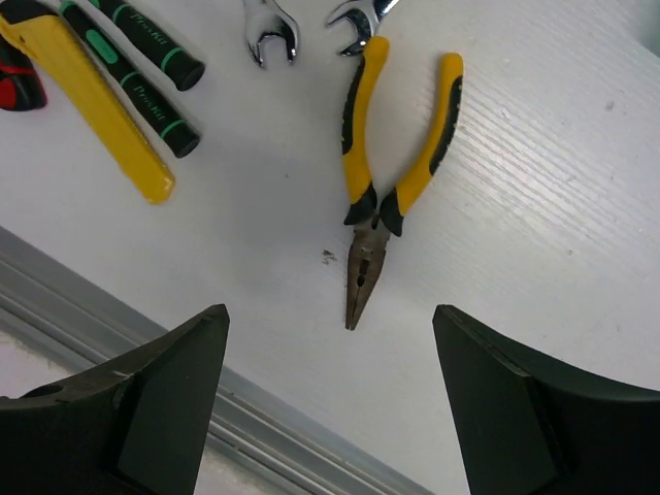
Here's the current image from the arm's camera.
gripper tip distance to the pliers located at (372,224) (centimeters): 9
